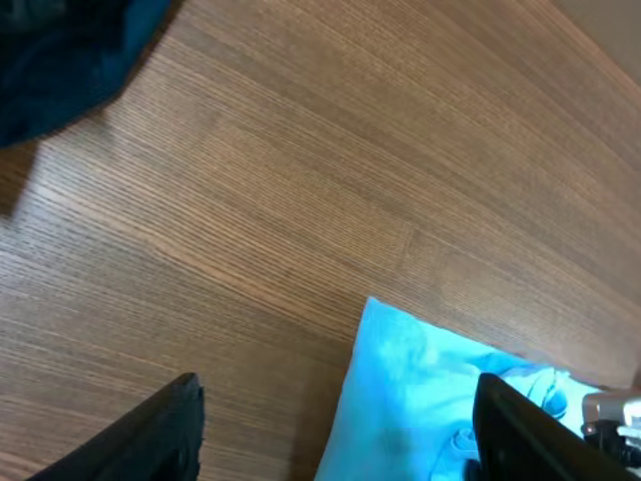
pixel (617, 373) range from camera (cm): 40.3
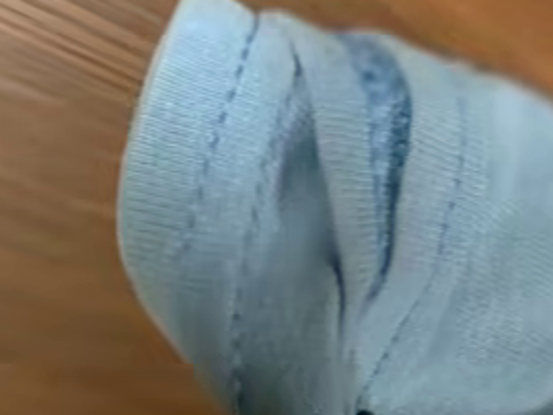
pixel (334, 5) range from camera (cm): 12.5
